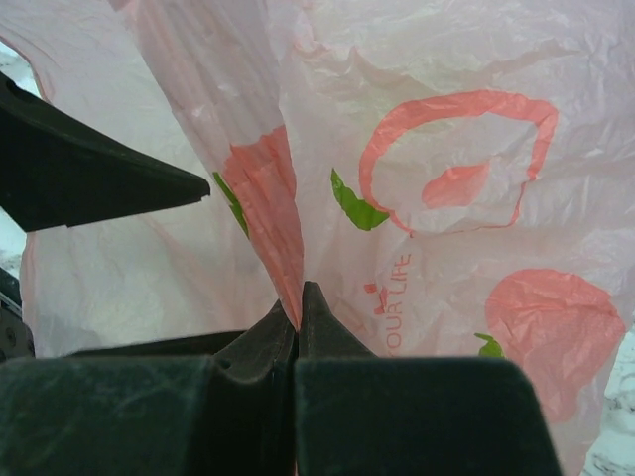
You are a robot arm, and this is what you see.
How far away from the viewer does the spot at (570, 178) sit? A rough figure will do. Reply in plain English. Somewhere near 9 in.
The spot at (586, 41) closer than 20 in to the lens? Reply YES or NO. YES
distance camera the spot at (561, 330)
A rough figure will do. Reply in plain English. Looks like 8 in.
